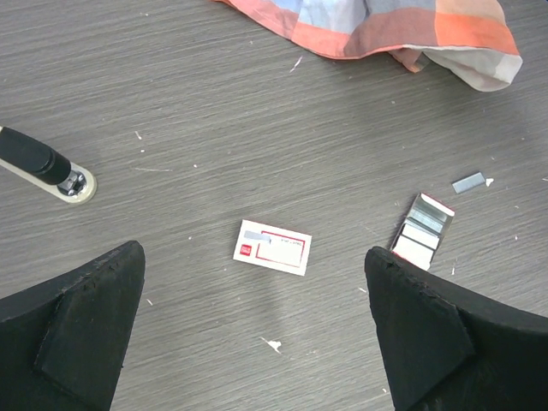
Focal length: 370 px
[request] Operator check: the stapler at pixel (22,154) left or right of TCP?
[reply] Left.
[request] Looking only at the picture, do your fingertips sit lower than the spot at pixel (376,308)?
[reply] No.
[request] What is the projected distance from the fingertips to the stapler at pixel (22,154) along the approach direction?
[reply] Approx. 141 millimetres.
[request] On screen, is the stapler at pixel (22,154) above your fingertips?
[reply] Yes.
